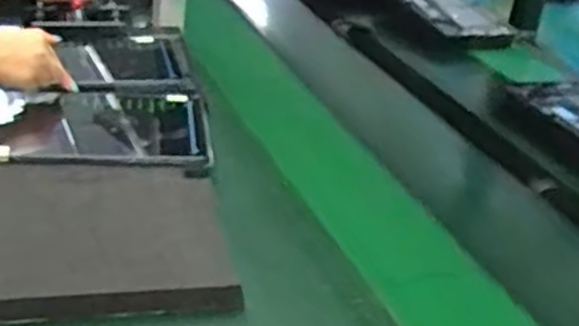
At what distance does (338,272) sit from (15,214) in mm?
304

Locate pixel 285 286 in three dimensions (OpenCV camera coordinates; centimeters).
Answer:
(-0.4, 10.8, 73.0)

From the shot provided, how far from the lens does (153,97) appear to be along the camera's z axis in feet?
3.25

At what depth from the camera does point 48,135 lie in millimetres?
940

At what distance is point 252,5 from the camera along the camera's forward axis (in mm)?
1983

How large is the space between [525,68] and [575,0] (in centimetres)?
50.4

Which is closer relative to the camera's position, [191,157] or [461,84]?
[191,157]

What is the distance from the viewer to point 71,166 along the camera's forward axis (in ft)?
2.78

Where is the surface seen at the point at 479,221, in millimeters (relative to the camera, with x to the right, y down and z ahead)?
(367, 113, 1623)

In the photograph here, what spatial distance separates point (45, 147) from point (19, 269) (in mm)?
266

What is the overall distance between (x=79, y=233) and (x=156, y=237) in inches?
2.74

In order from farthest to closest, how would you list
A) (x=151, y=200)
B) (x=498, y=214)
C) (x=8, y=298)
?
(x=498, y=214), (x=151, y=200), (x=8, y=298)

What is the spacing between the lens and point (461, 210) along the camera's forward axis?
1694 mm

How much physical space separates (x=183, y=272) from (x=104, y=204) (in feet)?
0.41

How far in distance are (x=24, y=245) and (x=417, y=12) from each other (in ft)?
3.25

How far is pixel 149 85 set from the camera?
1.03m

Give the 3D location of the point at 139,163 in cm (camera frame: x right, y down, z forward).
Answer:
(-15.6, 0.0, 86.1)

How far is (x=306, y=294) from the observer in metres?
0.73

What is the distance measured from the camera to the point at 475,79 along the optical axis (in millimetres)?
1439

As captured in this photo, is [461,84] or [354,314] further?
[461,84]

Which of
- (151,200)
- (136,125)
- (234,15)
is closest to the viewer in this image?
(151,200)

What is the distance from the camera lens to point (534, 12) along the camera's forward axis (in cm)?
153.0

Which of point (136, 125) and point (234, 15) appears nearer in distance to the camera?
point (136, 125)
